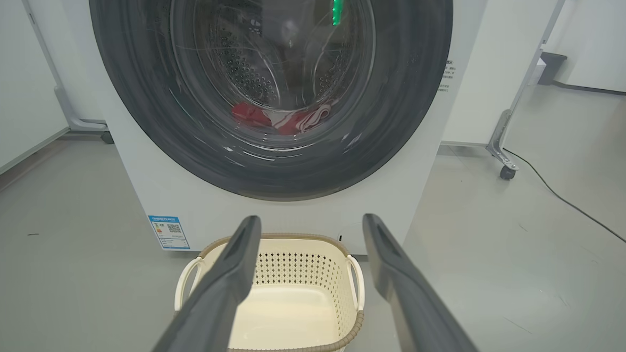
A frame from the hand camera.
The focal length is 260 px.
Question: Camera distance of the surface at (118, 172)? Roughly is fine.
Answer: around 90 centimeters

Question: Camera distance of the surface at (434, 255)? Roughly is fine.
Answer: around 68 centimeters

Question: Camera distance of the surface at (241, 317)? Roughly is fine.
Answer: around 50 centimeters

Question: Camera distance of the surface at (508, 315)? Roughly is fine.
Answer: around 54 centimeters

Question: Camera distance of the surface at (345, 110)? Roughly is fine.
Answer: around 45 centimeters

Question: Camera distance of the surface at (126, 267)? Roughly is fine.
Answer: around 58 centimeters

